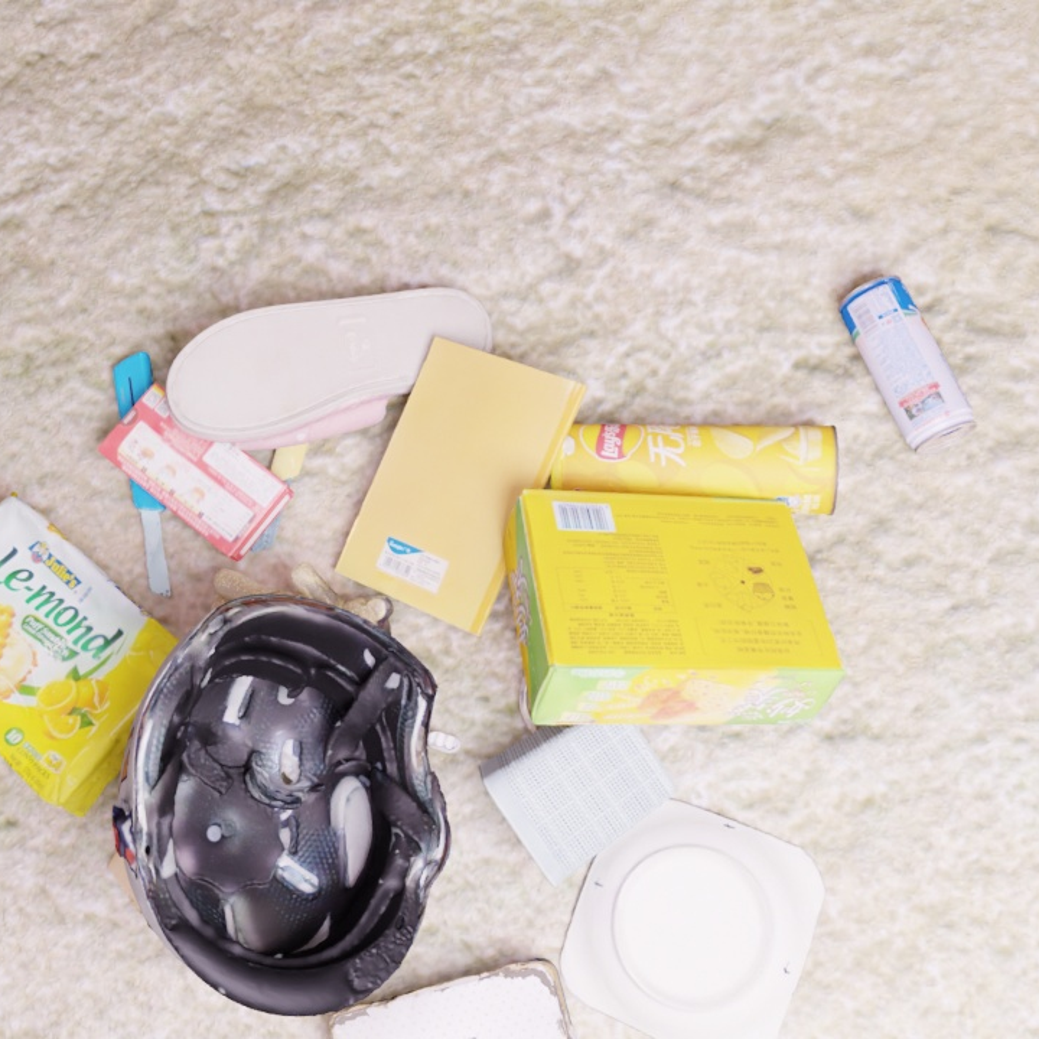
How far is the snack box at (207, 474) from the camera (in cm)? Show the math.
Opposite edges: (125, 415), (266, 529)
Real span across the view ≈ 14.8 cm
Span in the image = √((266 − 125)² + (529 − 415)²) = 181 px
Focal length ≈ 1320 px
Distance from the camera = focal length × real span ÷ span in the image = 1320 × 14.8 ÷ 181 = 107.9 cm
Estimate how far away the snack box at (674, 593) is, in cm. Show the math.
Opposite edges: (512, 606), (823, 606)
Real span across the view ≈ 21.8 cm
Span in the image = 823 − 512 = 311 px
Distance from the camera = focal length × real span ÷ span in the image = 1320 × 21.8 ÷ 311 = 92.5 cm
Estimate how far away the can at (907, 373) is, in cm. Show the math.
Opposite edges: (865, 283), (945, 436)
Real span across the view ≈ 13.3 cm
Span in the image = √((945 − 865)² + (436 − 283)²) = 173 px
Distance from the camera = focal length × real span ÷ span in the image = 1320 × 13.3 ÷ 173 = 101.5 cm
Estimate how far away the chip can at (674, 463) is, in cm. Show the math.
Opposite edges: (551, 468), (837, 472)
Real span across the view ≈ 22.0 cm
Span in the image = √((837 − 551)² + (472 − 468)²) = 286 px
Distance from the camera = focal length × real span ÷ span in the image = 1320 × 22.0 ÷ 286 = 101.5 cm
